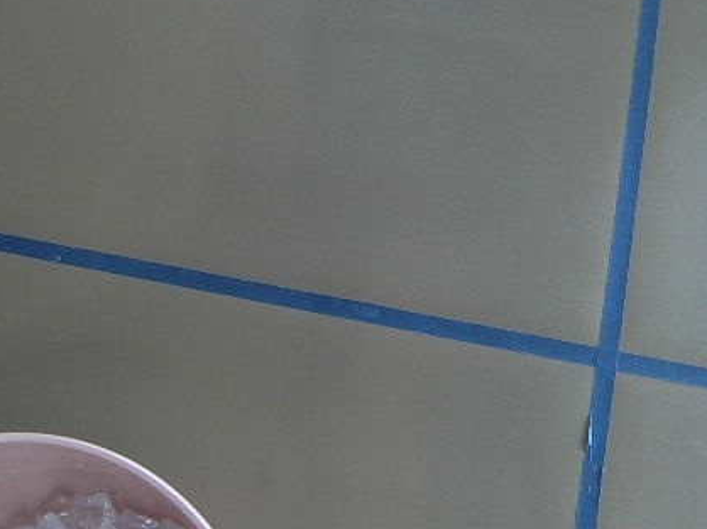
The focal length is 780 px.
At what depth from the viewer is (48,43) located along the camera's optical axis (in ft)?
1.40

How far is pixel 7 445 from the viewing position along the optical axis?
303 mm

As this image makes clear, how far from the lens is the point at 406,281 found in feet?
1.35

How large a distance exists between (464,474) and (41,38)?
1.081ft

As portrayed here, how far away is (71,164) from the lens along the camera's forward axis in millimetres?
417

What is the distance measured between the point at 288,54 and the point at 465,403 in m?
0.21

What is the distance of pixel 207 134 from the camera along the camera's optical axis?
421mm

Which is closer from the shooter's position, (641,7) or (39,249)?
(39,249)

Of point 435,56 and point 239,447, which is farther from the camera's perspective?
point 435,56

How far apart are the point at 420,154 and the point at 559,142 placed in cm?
7.4

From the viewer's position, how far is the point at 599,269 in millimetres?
415

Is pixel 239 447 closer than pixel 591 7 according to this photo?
Yes

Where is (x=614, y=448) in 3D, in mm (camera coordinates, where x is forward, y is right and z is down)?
(401, 128, 91)

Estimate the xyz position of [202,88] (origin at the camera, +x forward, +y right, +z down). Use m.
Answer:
(0.425, -0.084, -0.098)

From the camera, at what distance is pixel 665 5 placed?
43.9 centimetres

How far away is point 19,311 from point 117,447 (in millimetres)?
89

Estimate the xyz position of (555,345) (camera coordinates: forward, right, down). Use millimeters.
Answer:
(408, 102, 41)

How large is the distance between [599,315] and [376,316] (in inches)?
4.46

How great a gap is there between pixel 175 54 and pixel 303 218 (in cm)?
11.9

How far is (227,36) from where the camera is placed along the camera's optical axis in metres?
0.43

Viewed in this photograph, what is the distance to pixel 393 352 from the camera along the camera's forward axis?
1.331ft
